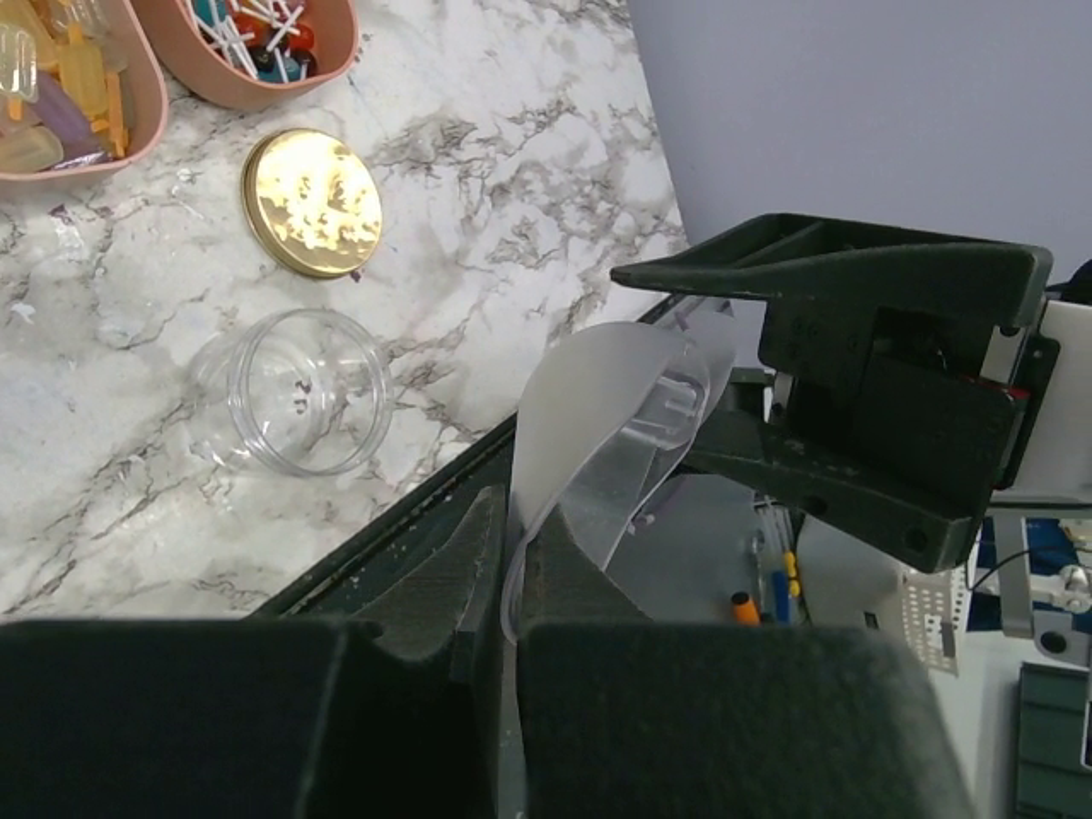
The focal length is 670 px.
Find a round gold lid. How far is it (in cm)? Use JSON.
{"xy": [313, 209], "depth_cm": 37.8}
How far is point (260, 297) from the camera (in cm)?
36.2
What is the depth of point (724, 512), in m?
0.801
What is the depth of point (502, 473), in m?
0.507
